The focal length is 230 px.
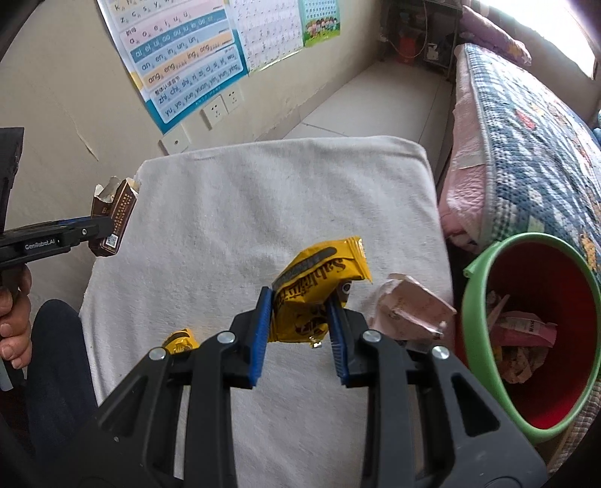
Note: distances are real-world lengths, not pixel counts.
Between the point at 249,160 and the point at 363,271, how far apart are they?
0.976 ft

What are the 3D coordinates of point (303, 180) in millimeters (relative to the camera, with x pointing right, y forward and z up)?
(6, 312, 76)

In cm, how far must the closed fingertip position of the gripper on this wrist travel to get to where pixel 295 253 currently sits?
13.3

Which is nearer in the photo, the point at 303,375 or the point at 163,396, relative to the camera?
the point at 163,396

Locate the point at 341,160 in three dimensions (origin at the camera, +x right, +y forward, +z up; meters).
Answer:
(0.062, 0.320, 0.109)

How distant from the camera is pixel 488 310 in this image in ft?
0.75

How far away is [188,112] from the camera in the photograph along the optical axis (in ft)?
1.92

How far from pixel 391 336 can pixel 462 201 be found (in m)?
0.20

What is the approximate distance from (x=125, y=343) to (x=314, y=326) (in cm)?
28.3

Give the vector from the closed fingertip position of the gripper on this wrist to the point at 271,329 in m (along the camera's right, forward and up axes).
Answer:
(-0.016, -0.015, -0.012)

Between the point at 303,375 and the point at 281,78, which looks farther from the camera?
the point at 281,78

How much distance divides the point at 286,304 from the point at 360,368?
5.2 cm

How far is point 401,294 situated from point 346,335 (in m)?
0.13

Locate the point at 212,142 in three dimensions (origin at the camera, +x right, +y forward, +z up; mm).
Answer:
(-306, 733, 329)

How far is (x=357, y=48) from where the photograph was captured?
1.18 metres

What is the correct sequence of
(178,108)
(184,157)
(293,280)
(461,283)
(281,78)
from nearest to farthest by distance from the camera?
(293,280)
(461,283)
(184,157)
(178,108)
(281,78)

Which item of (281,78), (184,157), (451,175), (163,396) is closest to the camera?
(163,396)

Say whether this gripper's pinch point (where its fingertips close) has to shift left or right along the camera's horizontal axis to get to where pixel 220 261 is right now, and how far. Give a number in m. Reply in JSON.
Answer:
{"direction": "left", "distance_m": 0.096}

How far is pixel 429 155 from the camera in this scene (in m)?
0.91

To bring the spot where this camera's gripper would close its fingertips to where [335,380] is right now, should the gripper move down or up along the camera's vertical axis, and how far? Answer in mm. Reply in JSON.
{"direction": "down", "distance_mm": 104}

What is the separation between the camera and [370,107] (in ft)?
3.70

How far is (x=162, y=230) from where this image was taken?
30.4 centimetres

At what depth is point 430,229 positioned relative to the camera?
25.4 cm

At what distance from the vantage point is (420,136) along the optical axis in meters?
0.98

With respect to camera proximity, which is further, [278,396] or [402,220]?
[402,220]

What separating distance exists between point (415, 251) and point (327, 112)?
3.684 feet

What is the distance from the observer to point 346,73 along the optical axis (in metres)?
1.24
